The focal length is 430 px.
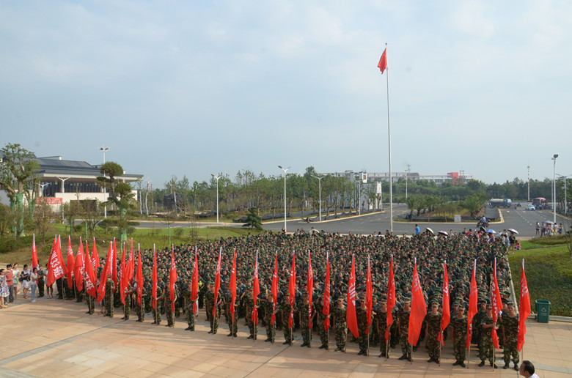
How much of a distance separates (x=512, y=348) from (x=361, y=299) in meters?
3.39

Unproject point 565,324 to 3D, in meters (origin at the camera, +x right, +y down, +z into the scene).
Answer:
(8.29, 4.01, 12.61)

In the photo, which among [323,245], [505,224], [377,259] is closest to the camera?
[377,259]

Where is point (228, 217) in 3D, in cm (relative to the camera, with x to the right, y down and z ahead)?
(-863, 423, 6381)

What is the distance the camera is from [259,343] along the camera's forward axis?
1106 cm

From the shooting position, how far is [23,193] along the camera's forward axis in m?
28.5

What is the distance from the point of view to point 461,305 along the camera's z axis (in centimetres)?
1015

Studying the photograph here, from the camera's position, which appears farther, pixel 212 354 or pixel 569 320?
pixel 569 320

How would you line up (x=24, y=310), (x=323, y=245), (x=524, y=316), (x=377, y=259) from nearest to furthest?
(x=524, y=316) < (x=24, y=310) < (x=377, y=259) < (x=323, y=245)

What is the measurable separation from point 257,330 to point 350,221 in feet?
152

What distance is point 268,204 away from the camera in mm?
72812

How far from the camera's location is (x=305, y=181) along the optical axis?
252 ft

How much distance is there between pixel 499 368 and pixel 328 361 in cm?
370

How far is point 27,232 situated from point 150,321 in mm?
21341

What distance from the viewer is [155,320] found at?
12867 mm

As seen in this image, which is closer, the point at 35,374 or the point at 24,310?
the point at 35,374

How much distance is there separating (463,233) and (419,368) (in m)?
20.3

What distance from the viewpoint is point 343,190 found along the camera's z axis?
228ft

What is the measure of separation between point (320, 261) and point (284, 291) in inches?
218

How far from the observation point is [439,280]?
13.8m

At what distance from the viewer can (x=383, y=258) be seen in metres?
18.0

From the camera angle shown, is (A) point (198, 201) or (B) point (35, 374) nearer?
(B) point (35, 374)

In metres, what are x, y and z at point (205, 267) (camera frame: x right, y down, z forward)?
(-3.09, 3.03, 16.38)
